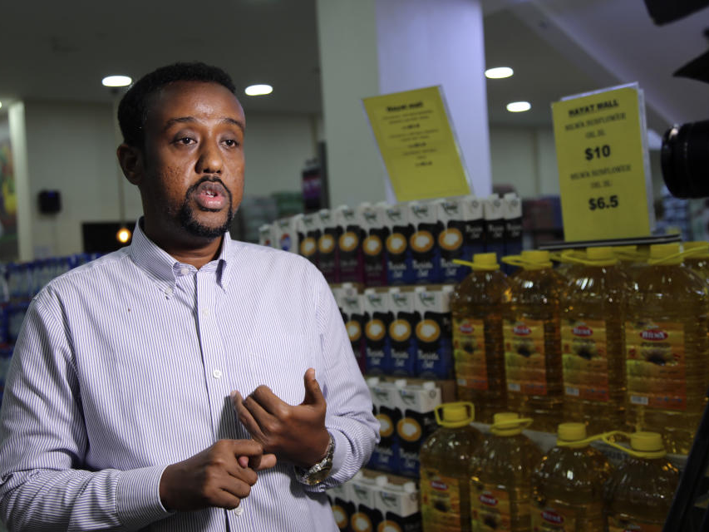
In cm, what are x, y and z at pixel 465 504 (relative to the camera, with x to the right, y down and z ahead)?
(33, 72, 217)

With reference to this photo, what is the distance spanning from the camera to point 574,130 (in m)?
2.15

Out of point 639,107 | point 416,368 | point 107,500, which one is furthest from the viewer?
point 416,368

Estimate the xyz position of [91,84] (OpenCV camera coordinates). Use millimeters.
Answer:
(-3029, -2088, 8275)

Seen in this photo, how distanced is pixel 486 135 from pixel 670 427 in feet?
10.1

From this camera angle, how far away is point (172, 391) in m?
1.32

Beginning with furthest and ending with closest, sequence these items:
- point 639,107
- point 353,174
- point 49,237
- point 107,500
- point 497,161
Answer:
point 497,161
point 49,237
point 353,174
point 639,107
point 107,500

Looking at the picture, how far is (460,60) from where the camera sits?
14.6 ft

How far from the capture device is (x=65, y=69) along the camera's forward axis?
297 inches

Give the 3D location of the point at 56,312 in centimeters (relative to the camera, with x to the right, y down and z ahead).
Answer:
(-56, 9, 136)

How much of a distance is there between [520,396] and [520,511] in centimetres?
32

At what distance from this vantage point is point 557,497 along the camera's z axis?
1856 millimetres

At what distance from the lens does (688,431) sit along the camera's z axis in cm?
177

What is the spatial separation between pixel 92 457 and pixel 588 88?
10.4 m

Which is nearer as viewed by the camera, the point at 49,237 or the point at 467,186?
the point at 467,186

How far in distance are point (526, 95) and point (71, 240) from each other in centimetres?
662

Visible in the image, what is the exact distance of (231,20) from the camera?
6.23 meters

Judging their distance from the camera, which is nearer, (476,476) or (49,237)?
(476,476)

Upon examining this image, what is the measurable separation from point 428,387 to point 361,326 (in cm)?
42

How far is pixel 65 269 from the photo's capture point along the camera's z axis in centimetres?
351

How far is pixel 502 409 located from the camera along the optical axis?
2249 mm

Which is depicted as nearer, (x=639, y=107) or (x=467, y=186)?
(x=639, y=107)

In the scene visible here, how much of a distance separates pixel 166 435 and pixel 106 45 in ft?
20.6
